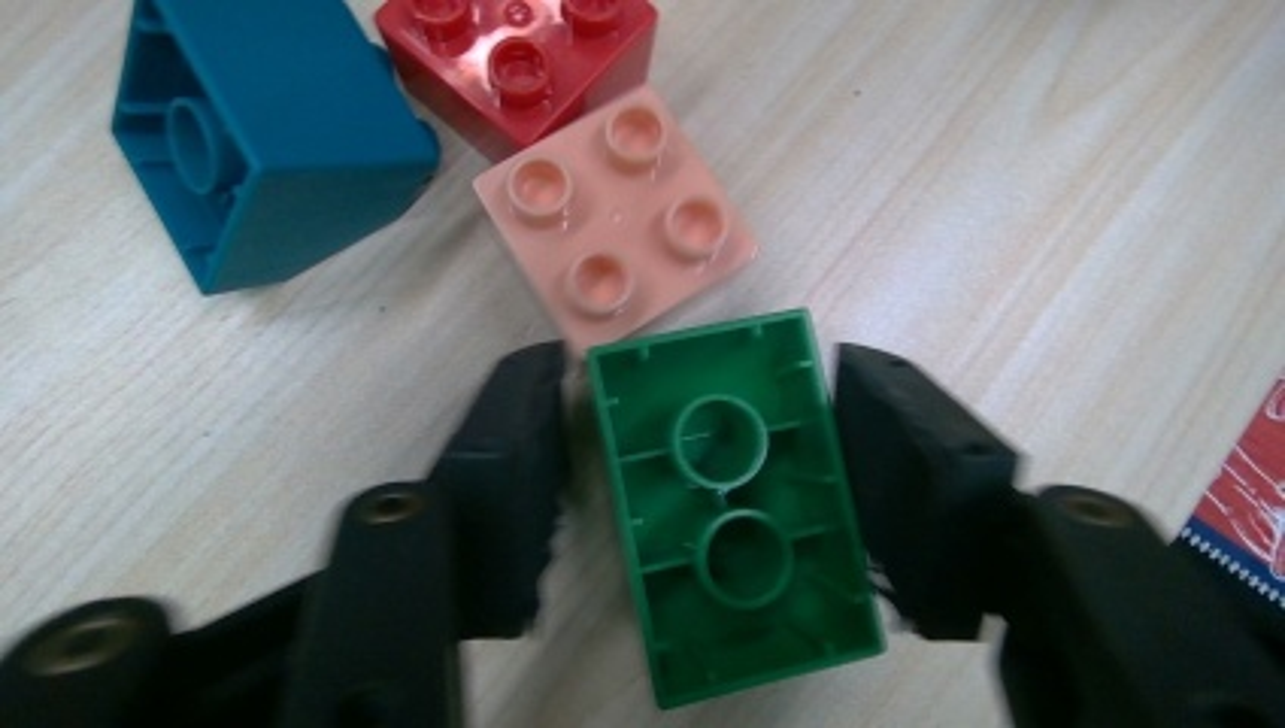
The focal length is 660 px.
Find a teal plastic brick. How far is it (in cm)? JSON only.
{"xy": [259, 144], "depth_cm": 8.2}
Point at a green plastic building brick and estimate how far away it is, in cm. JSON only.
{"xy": [728, 559], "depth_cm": 9.3}
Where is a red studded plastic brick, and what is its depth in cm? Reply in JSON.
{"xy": [522, 59], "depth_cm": 9.9}
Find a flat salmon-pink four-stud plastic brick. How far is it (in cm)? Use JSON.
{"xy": [616, 225], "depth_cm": 9.7}
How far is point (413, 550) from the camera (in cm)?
6.1
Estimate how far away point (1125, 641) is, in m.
0.049
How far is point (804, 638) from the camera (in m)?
0.090
